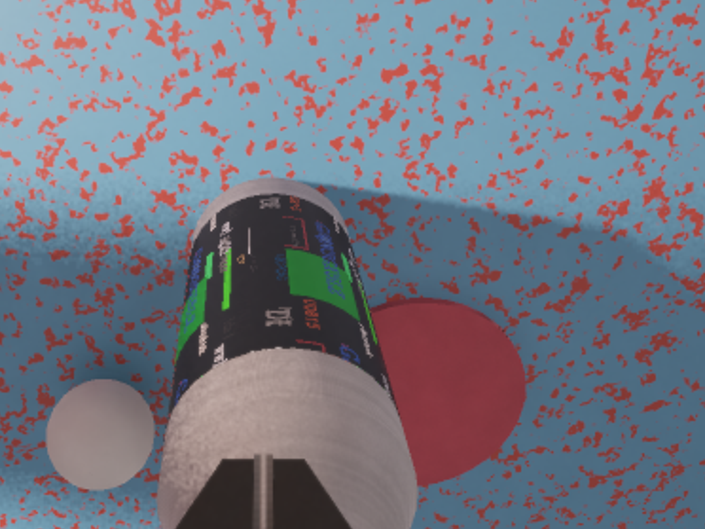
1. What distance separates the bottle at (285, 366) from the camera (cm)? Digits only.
17.5
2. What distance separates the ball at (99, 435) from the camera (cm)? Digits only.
27.3
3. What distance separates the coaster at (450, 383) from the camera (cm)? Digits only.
32.0
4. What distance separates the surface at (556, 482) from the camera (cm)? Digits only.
35.7
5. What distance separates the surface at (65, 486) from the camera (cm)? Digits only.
32.7
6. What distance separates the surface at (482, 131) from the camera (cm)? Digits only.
27.6
